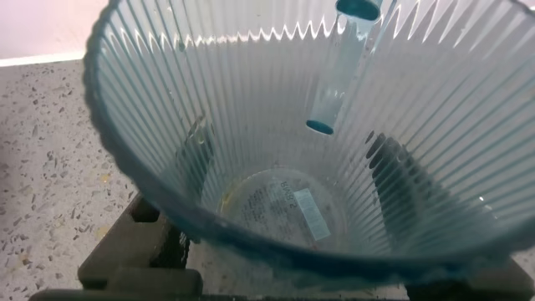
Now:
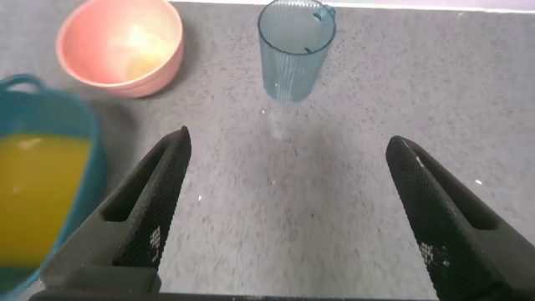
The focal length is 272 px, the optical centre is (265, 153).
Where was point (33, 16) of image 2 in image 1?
out of view
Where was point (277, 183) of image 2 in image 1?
out of view
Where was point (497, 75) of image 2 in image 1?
out of view
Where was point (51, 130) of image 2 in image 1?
out of view
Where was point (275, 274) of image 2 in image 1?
out of view
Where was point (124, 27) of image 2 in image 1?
out of view
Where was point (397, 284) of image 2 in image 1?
out of view
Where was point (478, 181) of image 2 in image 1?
out of view
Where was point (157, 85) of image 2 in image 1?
out of view
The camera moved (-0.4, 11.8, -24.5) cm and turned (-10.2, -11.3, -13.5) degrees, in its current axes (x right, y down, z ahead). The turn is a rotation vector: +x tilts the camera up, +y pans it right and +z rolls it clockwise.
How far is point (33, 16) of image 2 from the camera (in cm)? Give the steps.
Same point in image 1: out of view, so can't triangulate
Depth ≈ 43.4 cm
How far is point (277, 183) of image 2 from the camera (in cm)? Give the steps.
Same point in image 1: out of view, so can't triangulate
Depth ≈ 33.9 cm
